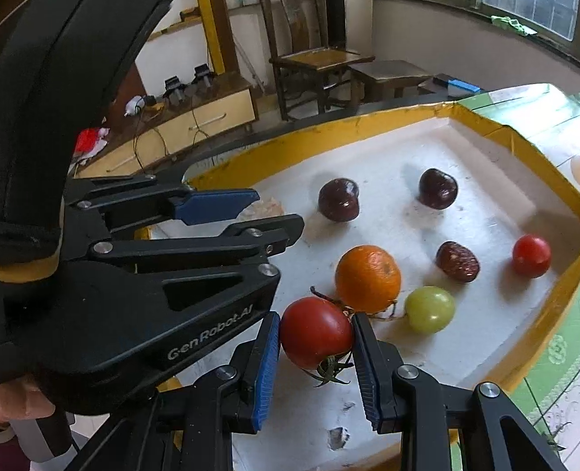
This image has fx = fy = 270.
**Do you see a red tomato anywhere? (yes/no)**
yes

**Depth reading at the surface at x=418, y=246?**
approx. 6.5 inches

